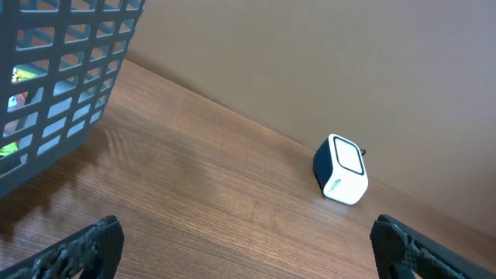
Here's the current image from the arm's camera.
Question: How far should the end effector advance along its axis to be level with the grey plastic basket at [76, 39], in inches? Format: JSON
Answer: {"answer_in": 5.1}

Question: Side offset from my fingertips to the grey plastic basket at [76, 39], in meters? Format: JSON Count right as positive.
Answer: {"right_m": -0.128}

